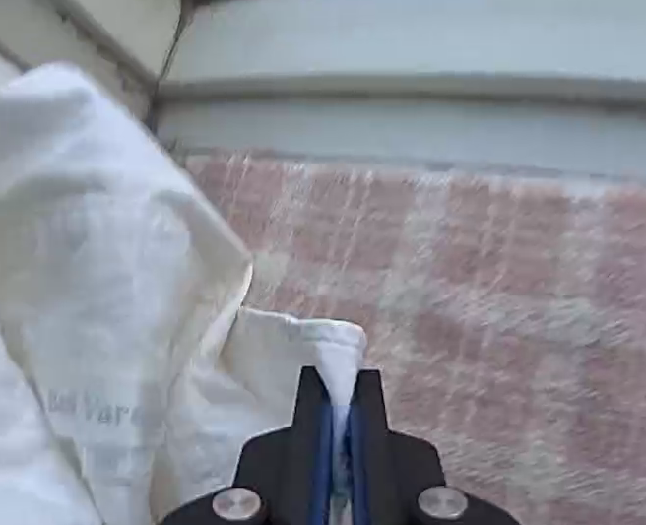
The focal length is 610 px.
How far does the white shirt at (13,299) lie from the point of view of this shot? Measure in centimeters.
I'd estimate 15.3 centimeters.
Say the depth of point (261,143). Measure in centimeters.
Around 24.9 centimeters.
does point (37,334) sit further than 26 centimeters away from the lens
No.
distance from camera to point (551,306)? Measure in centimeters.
Maybe 17.7 centimeters.
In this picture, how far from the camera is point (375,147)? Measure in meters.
The camera is 0.224 meters from point (375,147).
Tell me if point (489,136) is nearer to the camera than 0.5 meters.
Yes.
